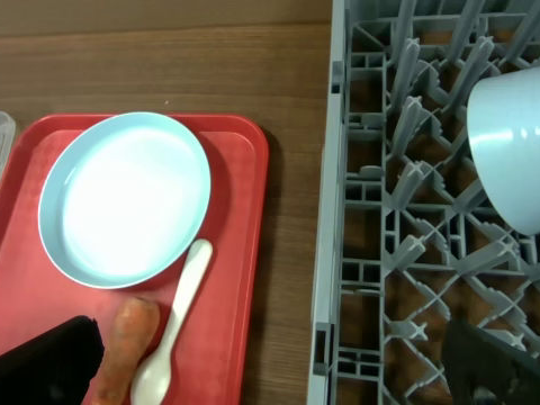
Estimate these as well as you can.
Measured sideways from the fingers, the position of the carrot is eleven centimetres to the left.
Measured sideways from the fingers, the position of the red tray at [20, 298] is twenty-five centimetres to the left.
Moving straight along its axis, the tool tip reaches the level of the carrot after sixteen centimetres.
